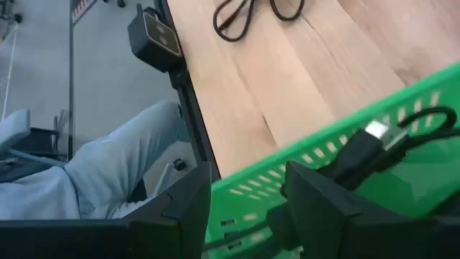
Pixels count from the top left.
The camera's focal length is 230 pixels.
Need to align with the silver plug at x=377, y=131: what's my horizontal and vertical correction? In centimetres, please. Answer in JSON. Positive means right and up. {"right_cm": 5.6, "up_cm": 1.9}
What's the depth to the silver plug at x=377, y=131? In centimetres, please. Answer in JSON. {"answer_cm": 10.3}
